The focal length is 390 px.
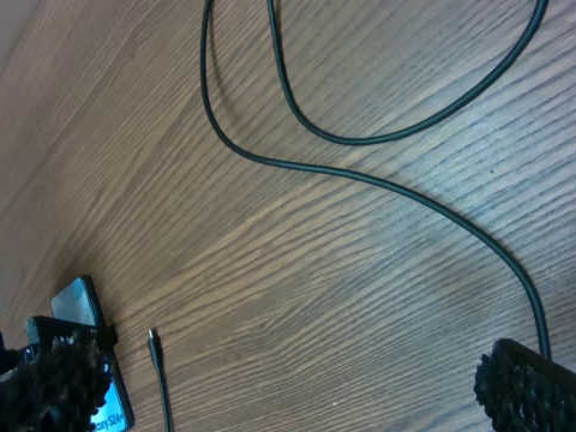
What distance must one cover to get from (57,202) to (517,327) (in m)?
0.45

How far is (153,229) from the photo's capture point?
35.2 cm

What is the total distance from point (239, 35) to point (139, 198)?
17.0 cm

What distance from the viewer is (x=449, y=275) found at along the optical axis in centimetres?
21.6

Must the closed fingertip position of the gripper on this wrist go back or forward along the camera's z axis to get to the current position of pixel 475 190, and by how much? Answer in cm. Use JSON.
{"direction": "forward", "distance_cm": 11.4}

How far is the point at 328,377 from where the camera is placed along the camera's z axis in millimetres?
259

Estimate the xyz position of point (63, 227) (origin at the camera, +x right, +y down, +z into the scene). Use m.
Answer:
(-0.246, 0.012, 0.433)

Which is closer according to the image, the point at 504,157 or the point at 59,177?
the point at 504,157

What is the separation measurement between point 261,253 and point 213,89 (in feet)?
0.45

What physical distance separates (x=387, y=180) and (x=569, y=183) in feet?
0.30

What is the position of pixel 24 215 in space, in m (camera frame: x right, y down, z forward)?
(-0.319, -0.001, 0.479)

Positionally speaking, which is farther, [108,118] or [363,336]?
[108,118]

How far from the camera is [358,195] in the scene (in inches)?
9.68

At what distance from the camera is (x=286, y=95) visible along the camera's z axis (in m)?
0.27

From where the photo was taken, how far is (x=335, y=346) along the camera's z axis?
0.26m

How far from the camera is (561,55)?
0.611ft

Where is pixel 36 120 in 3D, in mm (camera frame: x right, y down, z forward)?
(-294, -112, 461)

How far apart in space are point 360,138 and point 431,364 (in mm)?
141

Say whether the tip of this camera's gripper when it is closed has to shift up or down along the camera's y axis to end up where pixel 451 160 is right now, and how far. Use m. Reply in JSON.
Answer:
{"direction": "up", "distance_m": 0.066}

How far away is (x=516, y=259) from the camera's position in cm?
19.8

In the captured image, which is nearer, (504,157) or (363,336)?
(504,157)

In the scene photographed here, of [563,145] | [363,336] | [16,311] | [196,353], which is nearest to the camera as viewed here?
[563,145]

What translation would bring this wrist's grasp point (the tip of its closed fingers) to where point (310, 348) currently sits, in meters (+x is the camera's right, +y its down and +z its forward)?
(0.012, 0.056, 0.171)

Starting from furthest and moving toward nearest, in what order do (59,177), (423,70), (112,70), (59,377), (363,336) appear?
(59,177)
(112,70)
(363,336)
(423,70)
(59,377)

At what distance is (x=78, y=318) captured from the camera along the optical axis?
15.81 inches

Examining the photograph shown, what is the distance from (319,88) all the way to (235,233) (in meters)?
0.12

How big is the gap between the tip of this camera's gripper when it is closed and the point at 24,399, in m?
0.06
